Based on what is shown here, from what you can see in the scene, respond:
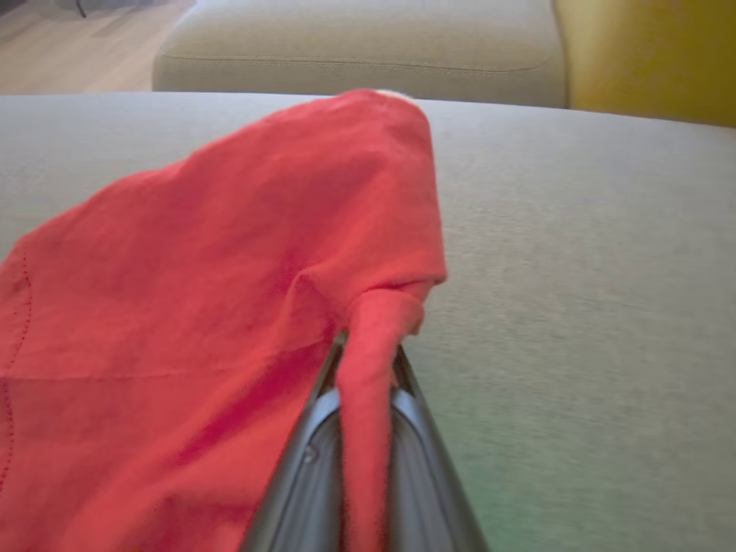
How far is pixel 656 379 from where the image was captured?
169 millimetres

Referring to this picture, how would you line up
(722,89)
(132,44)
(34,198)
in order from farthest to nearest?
(132,44), (722,89), (34,198)

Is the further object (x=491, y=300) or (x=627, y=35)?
(x=627, y=35)

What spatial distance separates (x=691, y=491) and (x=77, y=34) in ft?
8.702

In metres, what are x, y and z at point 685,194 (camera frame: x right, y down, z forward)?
(0.219, -0.056, 0.265)

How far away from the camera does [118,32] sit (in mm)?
1825

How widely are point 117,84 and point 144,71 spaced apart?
124 millimetres

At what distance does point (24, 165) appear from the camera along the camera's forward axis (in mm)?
294

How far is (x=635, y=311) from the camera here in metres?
0.194

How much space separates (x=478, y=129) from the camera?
1.074ft

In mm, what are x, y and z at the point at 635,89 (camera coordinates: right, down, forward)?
(281, -196, 411)

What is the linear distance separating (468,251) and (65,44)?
2.396 metres

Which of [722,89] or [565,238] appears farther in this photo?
[722,89]

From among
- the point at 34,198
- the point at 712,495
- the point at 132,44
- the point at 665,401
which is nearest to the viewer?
the point at 712,495

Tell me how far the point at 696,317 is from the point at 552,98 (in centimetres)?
38.3

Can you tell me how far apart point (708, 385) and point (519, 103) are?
1.325 feet

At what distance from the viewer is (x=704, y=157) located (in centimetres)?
30.0

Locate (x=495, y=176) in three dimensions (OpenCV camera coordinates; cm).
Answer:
(9.2, -7.1, 28.1)

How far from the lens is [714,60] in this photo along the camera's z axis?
36.2 centimetres

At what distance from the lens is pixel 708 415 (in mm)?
157

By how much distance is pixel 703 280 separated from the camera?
0.209 m

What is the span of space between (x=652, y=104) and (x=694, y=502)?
1.364ft
